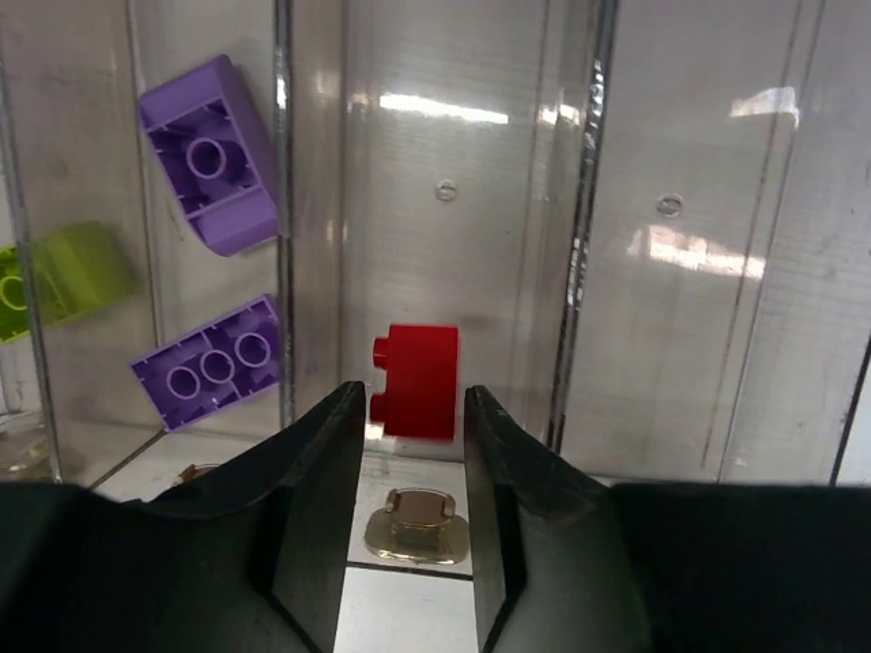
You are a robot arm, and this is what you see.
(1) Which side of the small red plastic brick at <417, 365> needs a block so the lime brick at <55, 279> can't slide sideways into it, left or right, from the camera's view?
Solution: Left.
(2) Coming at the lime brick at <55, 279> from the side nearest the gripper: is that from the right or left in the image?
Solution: Right.
